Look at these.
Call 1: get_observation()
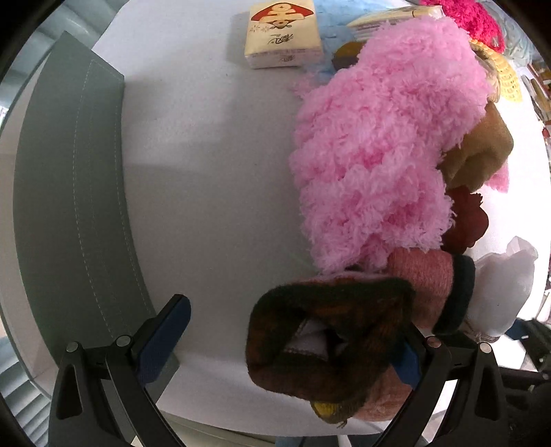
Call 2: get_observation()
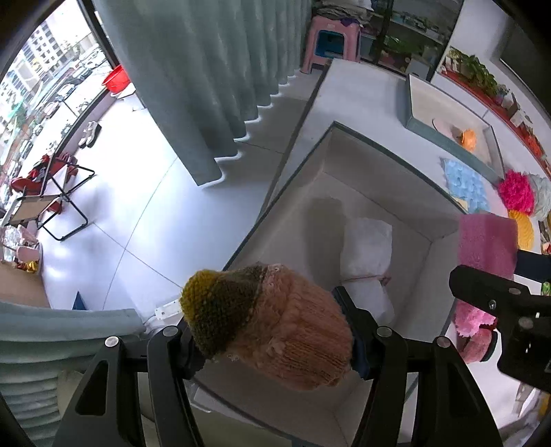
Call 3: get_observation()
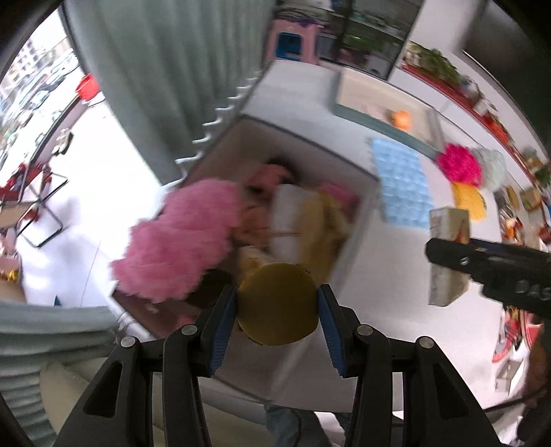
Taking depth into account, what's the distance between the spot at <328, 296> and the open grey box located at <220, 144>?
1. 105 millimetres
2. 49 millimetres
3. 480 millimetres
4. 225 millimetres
4. 225 millimetres
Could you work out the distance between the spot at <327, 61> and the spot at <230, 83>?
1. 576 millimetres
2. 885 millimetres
2. 885 millimetres
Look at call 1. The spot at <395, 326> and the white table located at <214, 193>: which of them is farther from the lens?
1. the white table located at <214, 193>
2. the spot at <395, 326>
1. the white table located at <214, 193>
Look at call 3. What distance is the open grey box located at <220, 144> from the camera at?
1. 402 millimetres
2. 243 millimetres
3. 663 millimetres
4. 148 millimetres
2. 243 millimetres
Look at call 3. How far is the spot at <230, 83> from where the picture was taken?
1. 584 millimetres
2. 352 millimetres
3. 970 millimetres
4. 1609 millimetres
3. 970 millimetres
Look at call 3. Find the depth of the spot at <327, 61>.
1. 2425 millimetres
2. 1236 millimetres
2. 1236 millimetres
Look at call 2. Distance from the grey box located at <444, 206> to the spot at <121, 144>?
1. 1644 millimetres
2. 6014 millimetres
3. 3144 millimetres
1. 1644 millimetres
